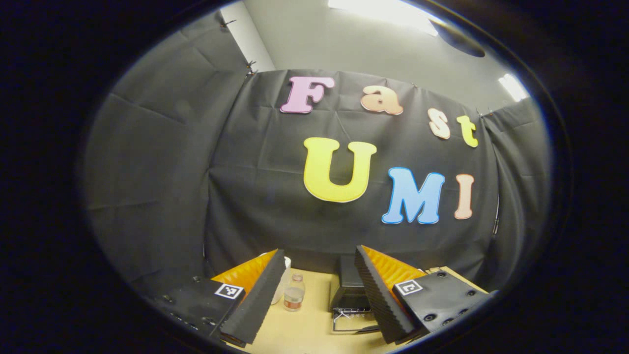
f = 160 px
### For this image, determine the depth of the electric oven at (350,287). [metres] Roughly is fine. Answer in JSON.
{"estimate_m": 0.35}

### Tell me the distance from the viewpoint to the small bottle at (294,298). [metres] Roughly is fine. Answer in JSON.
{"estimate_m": 0.35}

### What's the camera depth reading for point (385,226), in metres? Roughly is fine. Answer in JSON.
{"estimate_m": 0.68}

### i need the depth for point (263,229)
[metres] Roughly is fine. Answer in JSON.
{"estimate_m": 0.73}

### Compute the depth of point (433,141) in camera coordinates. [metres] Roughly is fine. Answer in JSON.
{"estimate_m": 0.70}

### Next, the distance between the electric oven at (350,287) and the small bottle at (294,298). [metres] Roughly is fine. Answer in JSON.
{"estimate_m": 0.18}

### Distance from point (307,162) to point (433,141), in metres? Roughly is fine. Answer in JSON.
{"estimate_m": 0.74}

